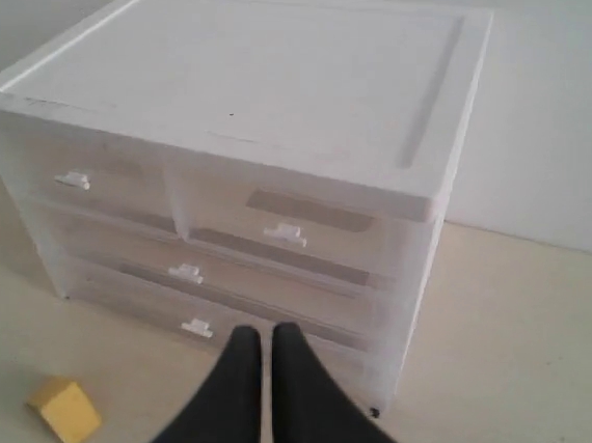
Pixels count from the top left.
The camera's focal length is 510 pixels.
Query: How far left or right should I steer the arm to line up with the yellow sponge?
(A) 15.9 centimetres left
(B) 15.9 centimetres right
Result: A
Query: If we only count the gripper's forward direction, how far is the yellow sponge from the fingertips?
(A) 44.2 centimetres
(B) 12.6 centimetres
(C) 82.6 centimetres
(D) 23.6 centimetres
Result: D
